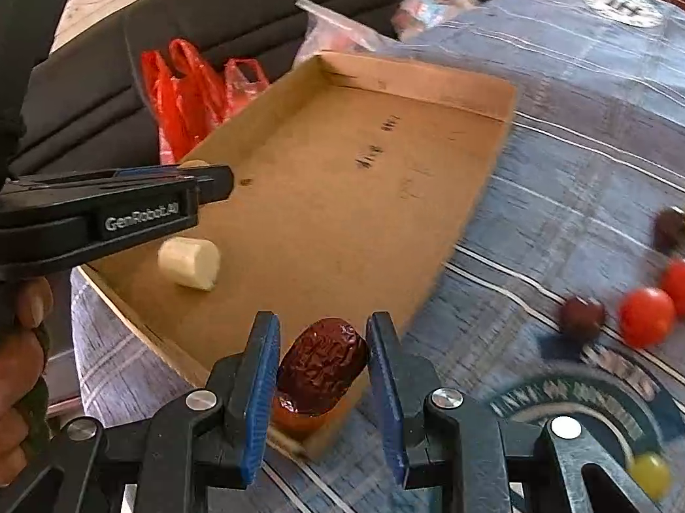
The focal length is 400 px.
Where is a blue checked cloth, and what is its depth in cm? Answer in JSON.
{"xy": [630, 123], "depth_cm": 25.9}
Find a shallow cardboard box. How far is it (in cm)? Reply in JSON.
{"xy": [361, 164], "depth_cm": 30.8}
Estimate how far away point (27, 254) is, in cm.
8.8
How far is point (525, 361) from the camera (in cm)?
17.9
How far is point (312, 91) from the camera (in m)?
0.393
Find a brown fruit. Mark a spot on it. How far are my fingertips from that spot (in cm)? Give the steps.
Where the fingertips would meet: pixel (323, 330), depth ≈ 12.9 cm
Brown fruit: pixel (325, 358), depth ≈ 11.0 cm
Forward = object depth - fingertip depth = 11.0 - 12.9 = -1.9 cm
Right of the fingertips ≈ 0.1 cm
Down from the fingertips ≈ 0.3 cm
Straight-line distance = sqrt(forward^2 + right^2 + down^2) = sqrt((-1.9)^2 + 0.1^2 + 0.3^2) = 1.9 cm
